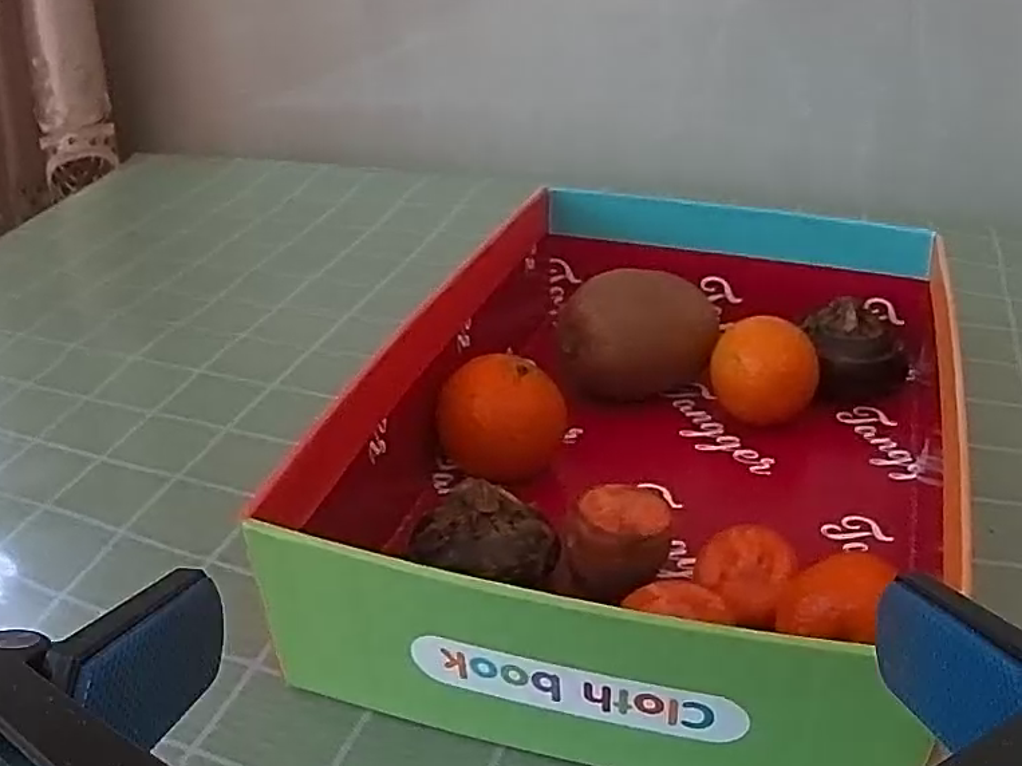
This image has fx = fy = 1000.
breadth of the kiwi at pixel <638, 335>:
5.9 cm
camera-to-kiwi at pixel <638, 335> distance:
35.2 cm
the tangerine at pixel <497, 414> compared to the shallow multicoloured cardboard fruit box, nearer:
The shallow multicoloured cardboard fruit box
